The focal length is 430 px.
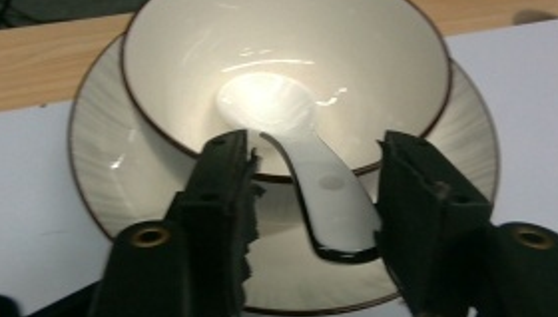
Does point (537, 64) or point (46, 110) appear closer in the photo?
point (46, 110)

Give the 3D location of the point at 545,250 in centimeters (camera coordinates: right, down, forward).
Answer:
(4.1, 1.4, 6.7)

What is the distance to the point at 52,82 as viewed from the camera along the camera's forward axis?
0.836 feet

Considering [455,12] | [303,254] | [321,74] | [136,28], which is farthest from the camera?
[455,12]

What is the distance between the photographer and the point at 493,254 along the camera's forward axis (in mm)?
70

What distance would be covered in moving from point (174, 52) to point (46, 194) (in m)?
0.09

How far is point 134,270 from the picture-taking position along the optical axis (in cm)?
6.4

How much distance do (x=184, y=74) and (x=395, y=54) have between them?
85 millimetres

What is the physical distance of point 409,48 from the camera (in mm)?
167

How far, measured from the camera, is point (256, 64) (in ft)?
0.64

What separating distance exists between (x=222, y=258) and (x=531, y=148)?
0.679 ft

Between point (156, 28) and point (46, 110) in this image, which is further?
point (46, 110)

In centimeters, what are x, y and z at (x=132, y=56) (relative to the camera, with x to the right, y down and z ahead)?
(-5.0, -3.4, 14.5)

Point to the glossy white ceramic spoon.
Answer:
(321, 192)

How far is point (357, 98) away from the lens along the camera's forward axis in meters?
0.19

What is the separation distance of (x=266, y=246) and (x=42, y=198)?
0.332 feet

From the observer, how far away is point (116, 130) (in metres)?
0.19

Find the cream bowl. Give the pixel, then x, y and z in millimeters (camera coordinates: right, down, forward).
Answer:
[291, 42], at (6, -52, 195)

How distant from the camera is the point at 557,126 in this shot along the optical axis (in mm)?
237
